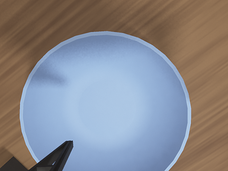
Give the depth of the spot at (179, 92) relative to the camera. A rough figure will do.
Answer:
about 15 centimeters
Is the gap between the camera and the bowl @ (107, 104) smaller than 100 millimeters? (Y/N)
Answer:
N
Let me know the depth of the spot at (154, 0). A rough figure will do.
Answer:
about 17 centimeters
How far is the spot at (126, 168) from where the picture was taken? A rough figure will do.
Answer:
about 17 centimeters
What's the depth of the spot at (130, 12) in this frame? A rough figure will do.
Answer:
about 17 centimeters
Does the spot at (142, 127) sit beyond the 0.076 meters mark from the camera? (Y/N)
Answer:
Y
